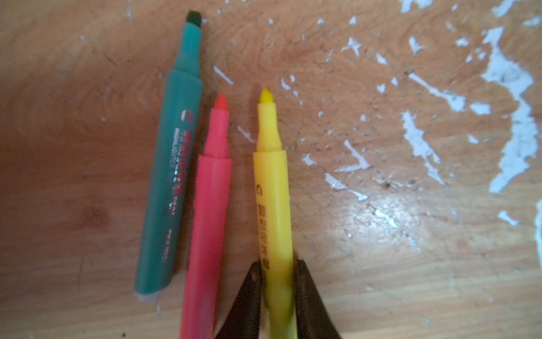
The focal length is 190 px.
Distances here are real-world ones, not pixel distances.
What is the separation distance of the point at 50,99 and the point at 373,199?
166 mm

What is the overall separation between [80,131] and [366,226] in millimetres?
150

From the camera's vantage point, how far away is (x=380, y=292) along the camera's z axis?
0.098m

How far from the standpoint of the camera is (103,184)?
0.097m

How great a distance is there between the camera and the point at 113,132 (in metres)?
0.095

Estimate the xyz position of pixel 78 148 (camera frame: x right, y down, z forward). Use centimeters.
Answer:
(-10.0, -0.7, 9.6)

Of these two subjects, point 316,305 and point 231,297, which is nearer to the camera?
point 316,305

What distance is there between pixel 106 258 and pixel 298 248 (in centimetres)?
10.1

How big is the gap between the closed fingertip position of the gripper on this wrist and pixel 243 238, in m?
0.022

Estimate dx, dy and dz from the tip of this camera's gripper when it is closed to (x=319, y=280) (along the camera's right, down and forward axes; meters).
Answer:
(0.023, 0.006, 0.004)

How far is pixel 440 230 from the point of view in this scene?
0.310ft

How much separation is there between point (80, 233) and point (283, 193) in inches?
4.31

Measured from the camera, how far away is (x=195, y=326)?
0.088 meters

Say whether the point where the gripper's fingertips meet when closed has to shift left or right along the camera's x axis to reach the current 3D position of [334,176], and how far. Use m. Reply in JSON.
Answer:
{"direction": "right", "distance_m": 0.030}

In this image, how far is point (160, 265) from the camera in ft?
0.285

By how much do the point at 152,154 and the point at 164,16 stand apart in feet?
0.202

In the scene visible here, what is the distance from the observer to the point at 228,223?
9.7 centimetres

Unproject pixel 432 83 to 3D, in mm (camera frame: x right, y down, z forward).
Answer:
(73, -35, 89)

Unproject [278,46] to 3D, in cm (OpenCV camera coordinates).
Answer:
(0.1, -5.1, 8.9)

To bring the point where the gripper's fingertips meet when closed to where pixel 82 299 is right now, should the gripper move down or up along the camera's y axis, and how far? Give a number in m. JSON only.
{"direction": "down", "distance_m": 0.018}

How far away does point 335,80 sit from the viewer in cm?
9.0

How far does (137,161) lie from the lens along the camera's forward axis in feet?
0.314

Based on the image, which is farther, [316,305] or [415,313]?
[415,313]

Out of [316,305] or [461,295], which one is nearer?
[316,305]

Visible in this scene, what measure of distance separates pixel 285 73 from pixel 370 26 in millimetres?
43
